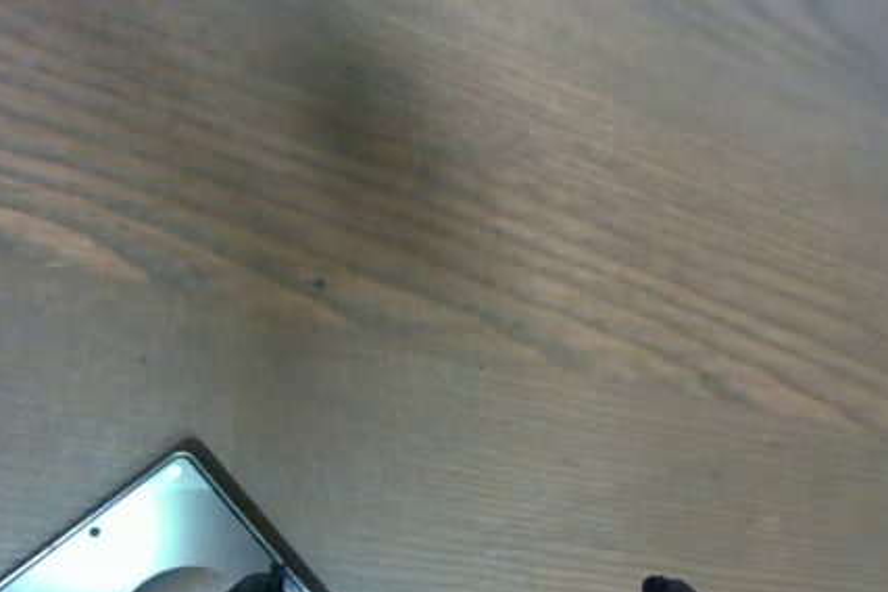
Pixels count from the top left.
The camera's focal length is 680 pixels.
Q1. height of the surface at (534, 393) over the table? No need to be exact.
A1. Its height is 0 cm.

